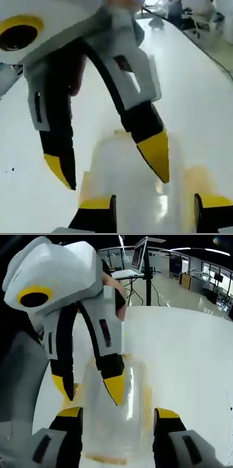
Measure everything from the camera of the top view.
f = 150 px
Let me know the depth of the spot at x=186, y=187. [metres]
Approx. 0.180 m.

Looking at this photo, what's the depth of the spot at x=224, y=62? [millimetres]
Approx. 1940 mm.

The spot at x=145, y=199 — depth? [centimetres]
Approx. 18.7 cm.

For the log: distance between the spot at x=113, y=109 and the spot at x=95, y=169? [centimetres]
Approx. 15.0 cm.

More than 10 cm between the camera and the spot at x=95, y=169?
Yes.

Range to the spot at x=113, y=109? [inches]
Approx. 13.7 in.

